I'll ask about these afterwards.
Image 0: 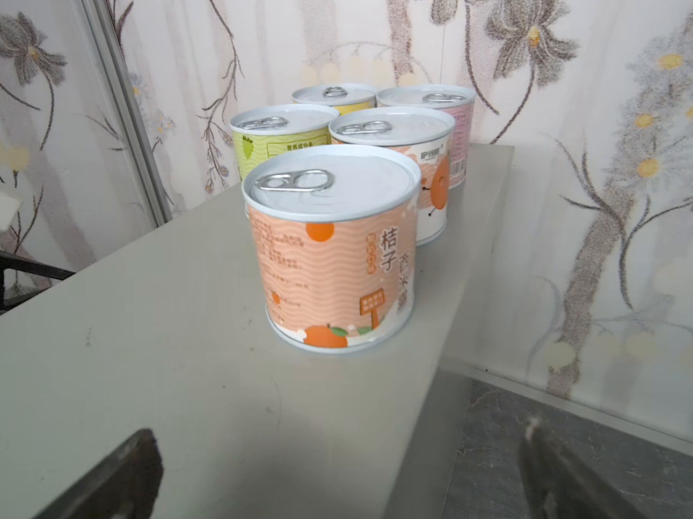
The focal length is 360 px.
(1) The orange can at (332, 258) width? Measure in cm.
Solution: Around 6 cm, I'd say.
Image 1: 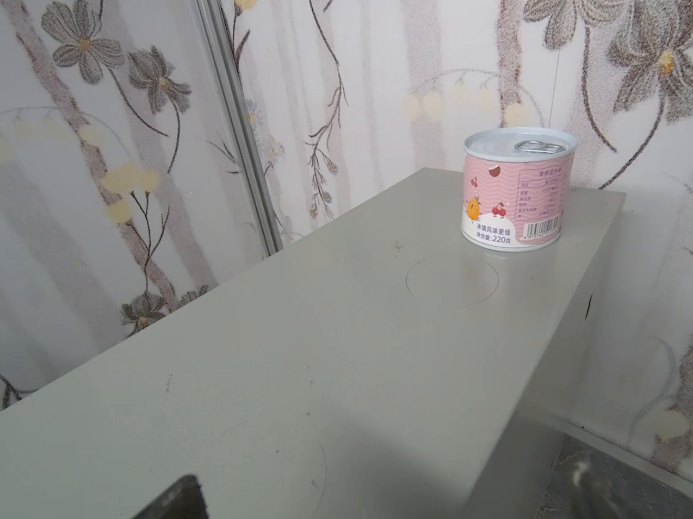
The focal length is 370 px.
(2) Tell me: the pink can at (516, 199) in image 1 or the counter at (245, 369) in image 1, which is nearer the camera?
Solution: The counter, it seems.
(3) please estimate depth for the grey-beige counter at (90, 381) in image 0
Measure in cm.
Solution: About 15 cm.
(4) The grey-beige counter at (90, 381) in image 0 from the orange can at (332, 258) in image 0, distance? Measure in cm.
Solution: Around 11 cm.
